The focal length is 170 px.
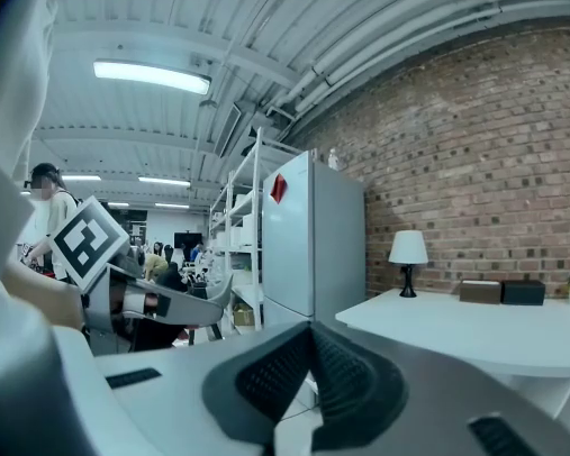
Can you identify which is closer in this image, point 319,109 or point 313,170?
point 313,170

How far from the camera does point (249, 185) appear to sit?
2.22 meters

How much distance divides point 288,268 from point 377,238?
677mm

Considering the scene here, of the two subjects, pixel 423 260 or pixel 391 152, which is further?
pixel 391 152

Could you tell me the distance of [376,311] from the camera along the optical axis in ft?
2.03

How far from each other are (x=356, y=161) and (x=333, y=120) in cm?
63.9

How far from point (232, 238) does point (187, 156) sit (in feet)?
8.60

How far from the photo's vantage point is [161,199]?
14.895ft

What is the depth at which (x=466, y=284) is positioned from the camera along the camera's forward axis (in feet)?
1.65

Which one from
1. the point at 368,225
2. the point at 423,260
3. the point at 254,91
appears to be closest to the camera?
the point at 423,260

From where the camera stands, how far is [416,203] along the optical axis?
0.86 meters

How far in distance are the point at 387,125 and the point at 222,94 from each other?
80.70 inches

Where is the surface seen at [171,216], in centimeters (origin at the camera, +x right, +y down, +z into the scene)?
(-349.5, -38.7, 487.6)

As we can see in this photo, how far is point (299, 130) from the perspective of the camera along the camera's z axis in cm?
209.7

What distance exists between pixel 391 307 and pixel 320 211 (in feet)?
1.95

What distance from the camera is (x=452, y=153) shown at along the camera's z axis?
66.9 cm

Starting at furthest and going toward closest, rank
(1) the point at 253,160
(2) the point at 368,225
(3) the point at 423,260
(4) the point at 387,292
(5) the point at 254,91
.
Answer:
(5) the point at 254,91 > (1) the point at 253,160 > (2) the point at 368,225 > (4) the point at 387,292 > (3) the point at 423,260

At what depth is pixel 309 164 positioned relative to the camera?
0.85m

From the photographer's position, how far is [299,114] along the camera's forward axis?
1750mm

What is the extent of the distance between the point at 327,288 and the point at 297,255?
0.803 feet

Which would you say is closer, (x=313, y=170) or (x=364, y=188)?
(x=313, y=170)

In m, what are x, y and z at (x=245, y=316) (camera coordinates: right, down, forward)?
(-0.452, 0.954, 1.727)

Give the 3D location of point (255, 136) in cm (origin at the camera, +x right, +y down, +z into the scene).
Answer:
(-38.4, -113.1, 199.6)
